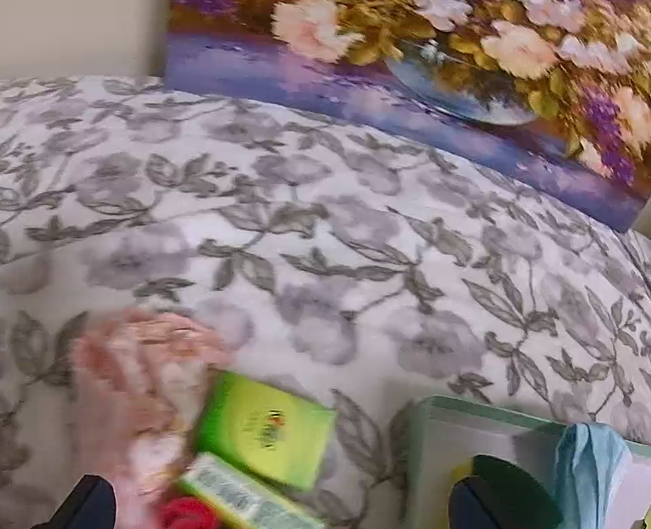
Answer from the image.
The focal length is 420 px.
[INFO] the bed cover at [144, 200] depth (from camera): 311 mm
[INFO] the surface at [140, 246] depth (from camera): 272 mm
[INFO] the surface at [158, 12] depth (from camera): 419 mm
[INFO] the flower painting at [454, 27] depth (from camera): 361 mm
[INFO] the surface at [243, 446] depth (from camera): 187 mm
